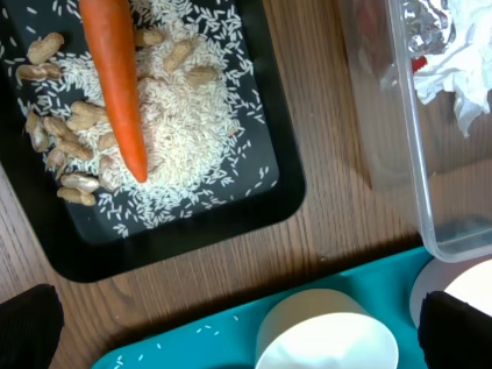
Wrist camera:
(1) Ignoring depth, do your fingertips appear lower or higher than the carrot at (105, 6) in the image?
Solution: lower
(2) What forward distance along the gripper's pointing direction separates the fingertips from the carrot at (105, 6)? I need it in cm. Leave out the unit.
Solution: 17.7
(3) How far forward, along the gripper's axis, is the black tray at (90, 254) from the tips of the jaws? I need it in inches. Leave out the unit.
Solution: 6.4
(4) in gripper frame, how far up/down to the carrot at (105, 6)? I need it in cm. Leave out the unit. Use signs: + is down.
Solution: -6.2
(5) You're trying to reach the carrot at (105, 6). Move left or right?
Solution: left
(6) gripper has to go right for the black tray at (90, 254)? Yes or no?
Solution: no
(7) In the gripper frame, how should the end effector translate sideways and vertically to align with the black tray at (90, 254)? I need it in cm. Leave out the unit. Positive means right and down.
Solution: [-11.7, 11.2]
